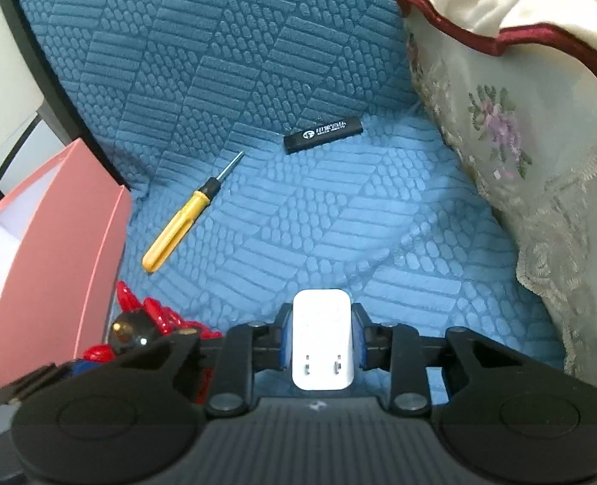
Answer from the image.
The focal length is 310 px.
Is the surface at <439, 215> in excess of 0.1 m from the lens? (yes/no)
Yes
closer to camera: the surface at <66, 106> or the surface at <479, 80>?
The surface at <479, 80>.
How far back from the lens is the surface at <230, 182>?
0.321 m, roughly.
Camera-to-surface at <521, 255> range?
Around 0.170 m.
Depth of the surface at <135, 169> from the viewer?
Maybe 0.327 m.
